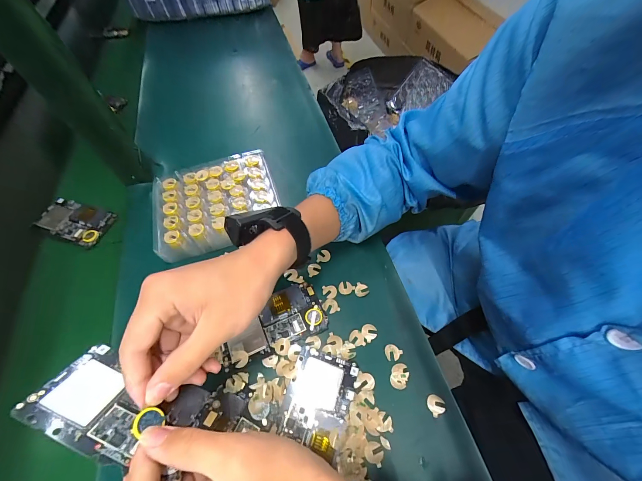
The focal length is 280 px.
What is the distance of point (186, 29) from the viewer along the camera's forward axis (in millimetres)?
777

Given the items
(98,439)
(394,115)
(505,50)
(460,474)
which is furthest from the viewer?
(394,115)

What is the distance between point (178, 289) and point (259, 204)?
8.07 inches

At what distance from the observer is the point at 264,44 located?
68.1 centimetres

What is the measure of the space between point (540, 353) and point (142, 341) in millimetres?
336

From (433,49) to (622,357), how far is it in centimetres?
199.8

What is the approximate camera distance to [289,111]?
1.923ft

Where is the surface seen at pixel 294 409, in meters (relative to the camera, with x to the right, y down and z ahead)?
(-0.027, 0.172, 0.288)

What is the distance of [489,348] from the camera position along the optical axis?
41.8cm

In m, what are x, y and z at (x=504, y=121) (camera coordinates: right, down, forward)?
(0.150, -0.097, 0.230)

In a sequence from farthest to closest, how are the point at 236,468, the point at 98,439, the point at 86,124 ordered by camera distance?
the point at 86,124 > the point at 98,439 > the point at 236,468

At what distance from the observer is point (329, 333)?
32.9 centimetres

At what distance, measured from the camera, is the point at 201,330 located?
0.697ft

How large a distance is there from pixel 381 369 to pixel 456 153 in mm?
240

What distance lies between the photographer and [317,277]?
14.44 inches

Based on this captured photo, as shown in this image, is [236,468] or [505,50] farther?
[505,50]

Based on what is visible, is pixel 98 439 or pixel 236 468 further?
pixel 98 439

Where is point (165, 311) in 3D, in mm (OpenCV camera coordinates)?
(-113, 51, 205)

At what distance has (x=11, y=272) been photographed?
94.1 centimetres

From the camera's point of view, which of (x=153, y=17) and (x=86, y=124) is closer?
(x=86, y=124)

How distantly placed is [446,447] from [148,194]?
0.504 m

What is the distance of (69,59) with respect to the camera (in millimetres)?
327

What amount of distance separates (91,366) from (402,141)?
384mm
